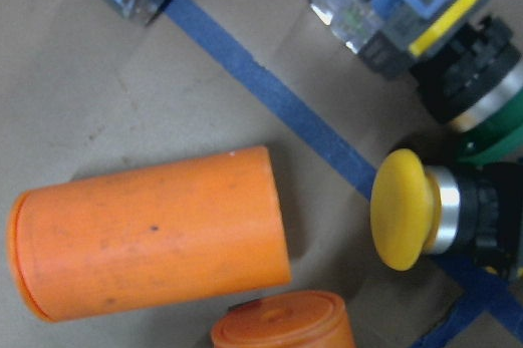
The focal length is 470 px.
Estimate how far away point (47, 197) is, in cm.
14.2
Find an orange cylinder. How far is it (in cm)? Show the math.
Pixel: (187, 230)
Endpoints: (10, 262), (280, 213)
Span in the image = √((280 - 10)² + (262 - 213)²) = 274 px
Real span ≈ 7.9 cm
Distance from the camera = focal length · real span / span in the image = 470 · 7.9 / 274 = 13.6 cm
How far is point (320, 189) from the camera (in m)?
0.171
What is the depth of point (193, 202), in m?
0.132
